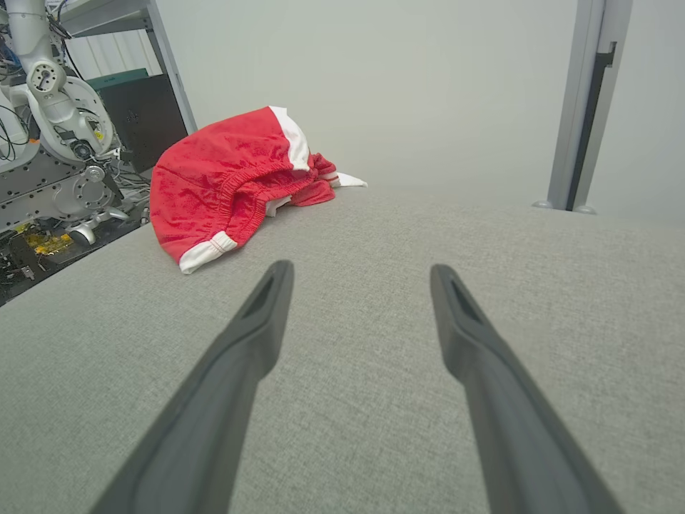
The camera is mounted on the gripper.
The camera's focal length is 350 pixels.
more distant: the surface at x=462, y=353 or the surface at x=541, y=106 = the surface at x=541, y=106
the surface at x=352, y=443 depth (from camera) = 0.181 metres
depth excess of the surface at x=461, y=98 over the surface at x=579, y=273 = 0.361 metres
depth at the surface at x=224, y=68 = 0.917 metres
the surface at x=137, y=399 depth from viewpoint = 0.235 metres
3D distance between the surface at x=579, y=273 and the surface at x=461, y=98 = 0.471 metres
